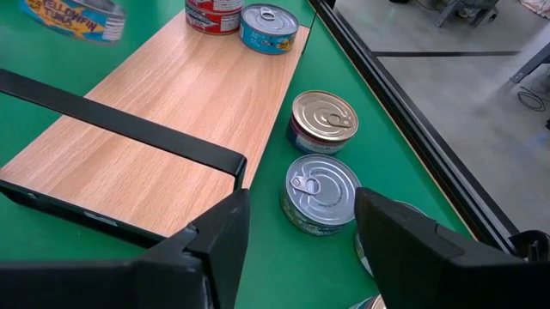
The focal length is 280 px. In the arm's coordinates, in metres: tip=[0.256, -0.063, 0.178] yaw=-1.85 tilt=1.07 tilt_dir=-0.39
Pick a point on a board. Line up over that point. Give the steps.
Board: pixel (195, 82)
Where the gripper would land: (251, 293)
Offset right in the image ≈ -0.082 m
Offset up in the image ≈ 0.227 m
Image right, in the arm's axes = (cos(yaw), sin(yaw)) = (cos(-1.85), sin(-1.85)) = (-0.276, -0.961)
Image up, in the arm's axes = (-sin(yaw), cos(yaw)) = (0.961, -0.276)
Move = offset right × image right + offset up × image up = -0.082 × (-0.276, -0.961) + 0.227 × (0.961, -0.276) = (0.241, 0.016) m
Goal = tip + move = (0.256, -0.063) + (0.241, 0.016) = (0.497, -0.047) m
Distance to move = √(0.241² + 0.016²) = 0.242 m
Lined up already (within 0.02 m)? 0.242 ≥ 0.02, so no
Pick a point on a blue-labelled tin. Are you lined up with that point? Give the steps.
Blue-labelled tin: pixel (270, 25)
Where the gripper would land: (251, 293)
Offset right in the image ≈ 0.002 m
Offset up in the image ≈ 0.338 m
Image right, in the arm's axes = (cos(yaw), sin(yaw)) = (cos(-1.85), sin(-1.85)) = (-0.276, -0.961)
Image up, in the arm's axes = (-sin(yaw), cos(yaw)) = (0.961, -0.276)
Move = offset right × image right + offset up × image up = 0.002 × (-0.276, -0.961) + 0.338 × (0.961, -0.276) = (0.324, -0.095) m
Goal = tip + move = (0.256, -0.063) + (0.324, -0.095) = (0.580, -0.158) m
Distance to move = √(0.324² + (-0.095)²) = 0.338 m
Lined up (within 0.02 m)? 0.338 ≥ 0.02, so no
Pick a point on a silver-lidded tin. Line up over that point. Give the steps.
Silver-lidded tin: pixel (321, 181)
Where the gripper would land: (251, 293)
Offset right in the image ≈ 0.072 m
Offset up in the image ≈ 0.122 m
Image right, in the arm's axes = (cos(yaw), sin(yaw)) = (cos(-1.85), sin(-1.85)) = (-0.276, -0.961)
Image up, in the arm's axes = (-sin(yaw), cos(yaw)) = (0.961, -0.276)
Move = offset right × image right + offset up × image up = 0.072 × (-0.276, -0.961) + 0.122 × (0.961, -0.276) = (0.097, -0.103) m
Goal = tip + move = (0.256, -0.063) + (0.097, -0.103) = (0.353, -0.166) m
Distance to move = √(0.097² + (-0.103)²) = 0.141 m
Lined up already (within 0.02 m)? 0.141 ≥ 0.02, so no
